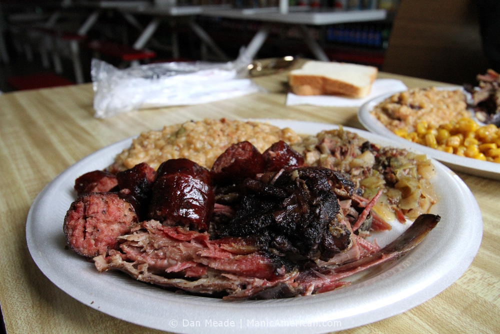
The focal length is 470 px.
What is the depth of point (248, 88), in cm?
54.5
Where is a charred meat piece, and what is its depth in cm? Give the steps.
Position in the image: (368, 261)
Edge pixels: (299, 292), (440, 219)
Apparent size = √((440 − 299)² + (292 − 219)²) = 159 px
True size ≈ 9.0 cm
Distance from the camera = focal length × true size ÷ apparent size = 470 × 9.0 ÷ 159 = 26.6 cm
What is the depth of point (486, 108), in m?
0.455
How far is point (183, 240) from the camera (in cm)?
26.4
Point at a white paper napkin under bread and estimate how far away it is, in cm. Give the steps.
Position in the image: (345, 100)
Edge pixels: (286, 104), (405, 86)
Apparent size = √((405 − 286)² + (104 − 86)²) = 120 px
True size ≈ 13.2 cm
Distance from the camera = focal length × true size ÷ apparent size = 470 × 13.2 ÷ 120 = 51.7 cm
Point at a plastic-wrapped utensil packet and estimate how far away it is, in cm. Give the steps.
Position in the image: (166, 85)
Edge pixels: (94, 90), (257, 85)
Apparent size = √((257 − 94)² + (90 − 85)²) = 163 px
True size ≈ 17.8 cm
Distance from the camera = focal length × true size ÷ apparent size = 470 × 17.8 ÷ 163 = 51.3 cm
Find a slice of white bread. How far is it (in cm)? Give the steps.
Position in the image: (332, 78)
Edge pixels: (288, 79), (374, 78)
Apparent size = √((374 − 288)² + (79 − 78)²) = 86 px
True size ≈ 9.6 cm
Distance from the camera = focal length × true size ÷ apparent size = 470 × 9.6 ÷ 86 = 52.5 cm
